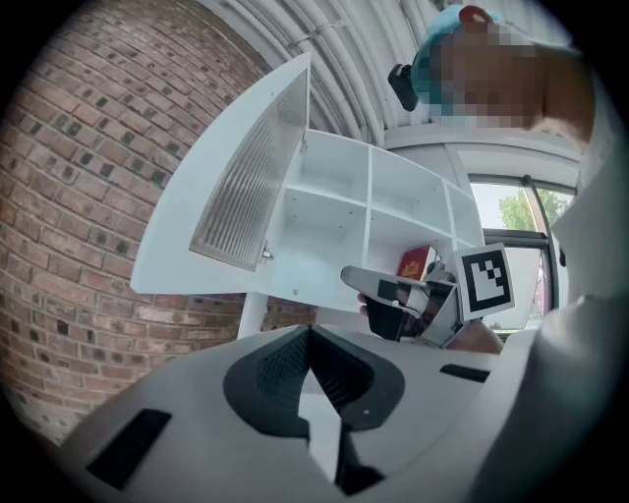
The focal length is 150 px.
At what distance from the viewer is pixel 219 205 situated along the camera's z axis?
0.163 m

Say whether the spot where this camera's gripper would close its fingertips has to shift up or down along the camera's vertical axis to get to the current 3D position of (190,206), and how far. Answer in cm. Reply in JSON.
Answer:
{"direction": "up", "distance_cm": 9.7}

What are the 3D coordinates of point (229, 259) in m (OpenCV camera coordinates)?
(-0.129, 0.013, 0.215)

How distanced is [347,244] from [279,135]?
1.455 ft

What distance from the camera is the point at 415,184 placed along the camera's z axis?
631mm

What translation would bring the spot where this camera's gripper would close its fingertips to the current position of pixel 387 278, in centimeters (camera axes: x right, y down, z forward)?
(7.1, -2.5, 3.3)

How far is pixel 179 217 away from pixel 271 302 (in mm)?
709

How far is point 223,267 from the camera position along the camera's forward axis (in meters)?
0.200

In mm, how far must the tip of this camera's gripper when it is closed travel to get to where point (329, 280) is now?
534

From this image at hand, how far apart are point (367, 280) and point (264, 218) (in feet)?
0.881

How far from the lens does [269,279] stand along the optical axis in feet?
1.696

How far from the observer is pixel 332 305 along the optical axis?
1.164 feet

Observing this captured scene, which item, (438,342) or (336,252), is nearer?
(438,342)

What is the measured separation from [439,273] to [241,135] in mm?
296

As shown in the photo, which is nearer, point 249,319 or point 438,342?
point 438,342

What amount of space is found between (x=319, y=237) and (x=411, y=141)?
136.8 centimetres

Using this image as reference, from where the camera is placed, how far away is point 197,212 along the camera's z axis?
0.128 m

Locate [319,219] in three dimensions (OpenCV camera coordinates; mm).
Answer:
(32, -132, 598)

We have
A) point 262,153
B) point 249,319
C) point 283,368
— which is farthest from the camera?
point 249,319

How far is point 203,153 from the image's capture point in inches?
4.42

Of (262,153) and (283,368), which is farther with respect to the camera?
(262,153)

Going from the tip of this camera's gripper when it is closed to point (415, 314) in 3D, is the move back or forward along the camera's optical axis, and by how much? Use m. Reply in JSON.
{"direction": "forward", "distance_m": 0.020}

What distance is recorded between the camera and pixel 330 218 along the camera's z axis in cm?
57.2

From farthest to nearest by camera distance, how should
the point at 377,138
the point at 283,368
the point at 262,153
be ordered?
the point at 377,138 → the point at 262,153 → the point at 283,368

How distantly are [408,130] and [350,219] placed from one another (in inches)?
55.24

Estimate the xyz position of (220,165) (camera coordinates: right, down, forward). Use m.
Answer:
(-0.107, -0.101, 0.143)

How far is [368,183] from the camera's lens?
0.477m
